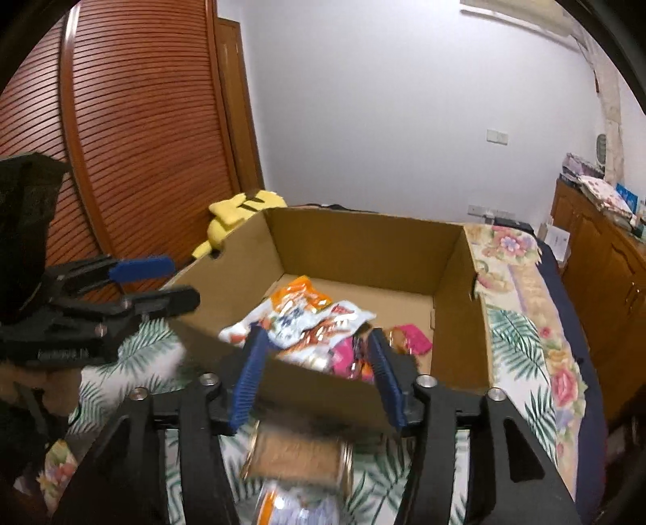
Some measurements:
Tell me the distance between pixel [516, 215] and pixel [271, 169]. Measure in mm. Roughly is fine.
2176
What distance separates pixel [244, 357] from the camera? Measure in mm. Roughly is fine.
91
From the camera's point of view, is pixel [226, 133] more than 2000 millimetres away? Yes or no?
no
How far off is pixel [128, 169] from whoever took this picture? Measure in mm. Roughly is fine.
609
